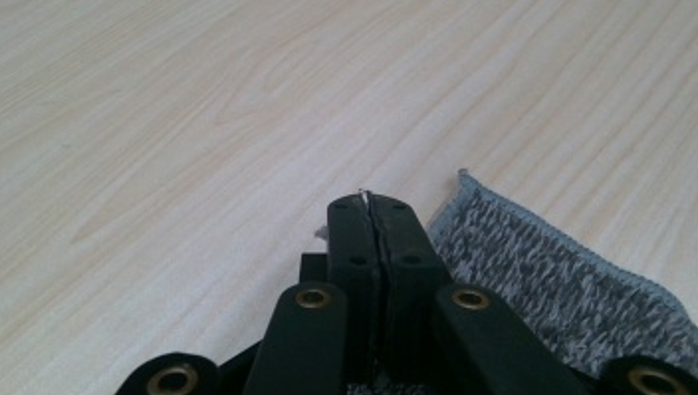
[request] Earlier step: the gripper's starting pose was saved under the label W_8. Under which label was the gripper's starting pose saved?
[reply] The starting pose was saved under the label W_8.
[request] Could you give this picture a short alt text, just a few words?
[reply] Black gripper above speckled grey cloth on pale wood
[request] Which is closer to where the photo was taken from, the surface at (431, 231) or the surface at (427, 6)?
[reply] surface at (431, 231)
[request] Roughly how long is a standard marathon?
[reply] A standard marathon is about 42.2 kilometres long.
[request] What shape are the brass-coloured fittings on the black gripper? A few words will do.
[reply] Round, like rings
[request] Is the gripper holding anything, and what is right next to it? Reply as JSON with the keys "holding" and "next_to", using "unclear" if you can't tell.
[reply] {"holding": "unclear", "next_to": "grey cloth"}
